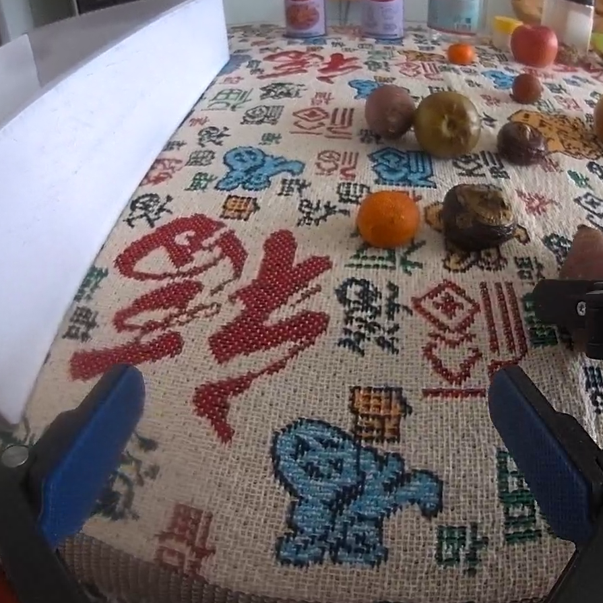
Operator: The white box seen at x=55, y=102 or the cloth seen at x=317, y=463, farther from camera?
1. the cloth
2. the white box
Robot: 2
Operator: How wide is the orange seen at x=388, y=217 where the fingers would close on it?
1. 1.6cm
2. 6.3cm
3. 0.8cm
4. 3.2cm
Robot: 4
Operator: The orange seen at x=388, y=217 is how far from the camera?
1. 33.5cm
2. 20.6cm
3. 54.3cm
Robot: 2
